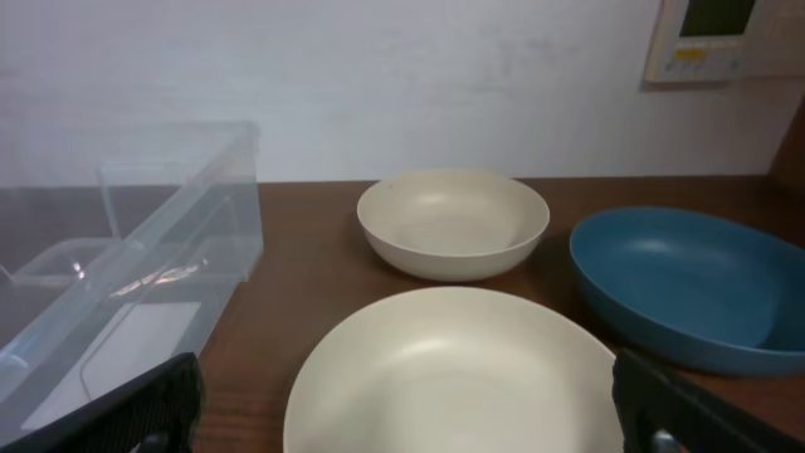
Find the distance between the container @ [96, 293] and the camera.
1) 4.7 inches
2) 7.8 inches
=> 2
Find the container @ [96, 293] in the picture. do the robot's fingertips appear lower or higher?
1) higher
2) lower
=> 2
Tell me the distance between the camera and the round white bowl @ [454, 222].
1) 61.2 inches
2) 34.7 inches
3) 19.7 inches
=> 3
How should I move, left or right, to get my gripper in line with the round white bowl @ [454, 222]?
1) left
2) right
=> 2
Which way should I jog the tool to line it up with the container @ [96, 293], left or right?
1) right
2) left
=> 2
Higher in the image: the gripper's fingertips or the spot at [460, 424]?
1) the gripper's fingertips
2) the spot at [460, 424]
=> 1
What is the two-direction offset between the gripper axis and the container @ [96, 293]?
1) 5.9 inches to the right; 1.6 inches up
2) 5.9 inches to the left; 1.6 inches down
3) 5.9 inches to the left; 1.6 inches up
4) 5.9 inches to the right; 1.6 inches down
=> 2
